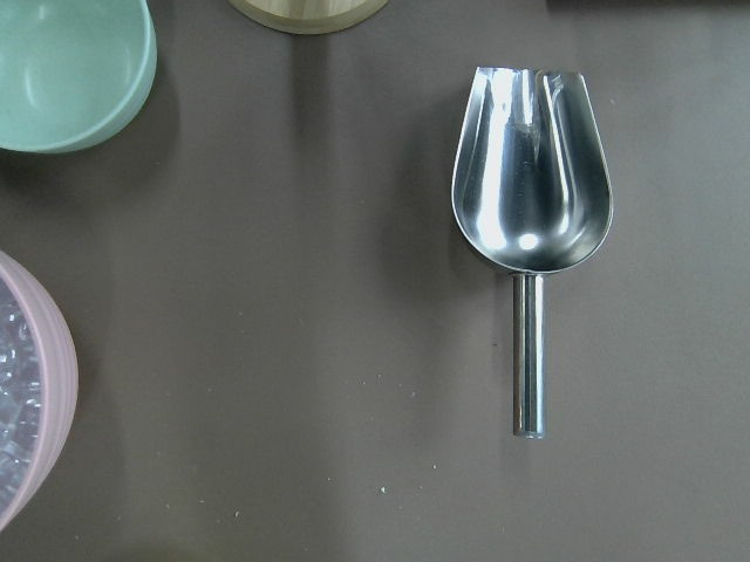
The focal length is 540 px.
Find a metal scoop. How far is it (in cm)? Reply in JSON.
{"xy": [532, 196], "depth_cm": 33.9}
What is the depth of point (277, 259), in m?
0.362
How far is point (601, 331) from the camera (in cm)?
36.1
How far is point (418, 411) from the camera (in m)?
0.359
